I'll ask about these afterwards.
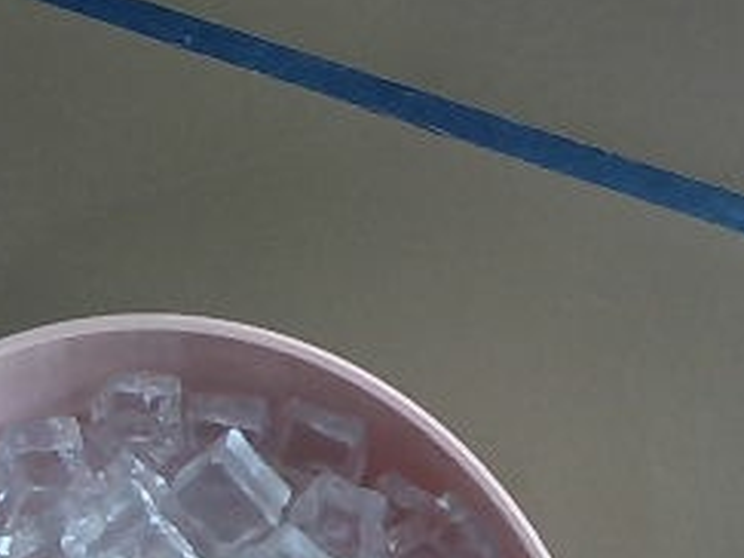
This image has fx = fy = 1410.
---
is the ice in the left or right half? left
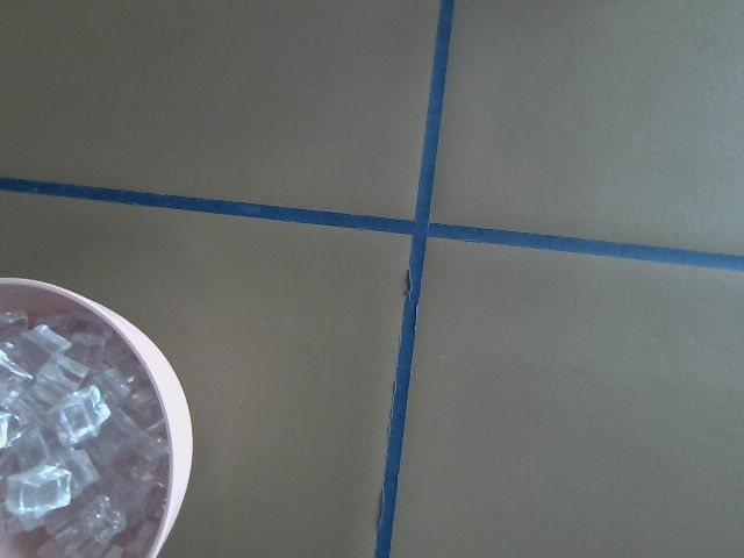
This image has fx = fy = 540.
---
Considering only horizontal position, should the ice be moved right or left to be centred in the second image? right
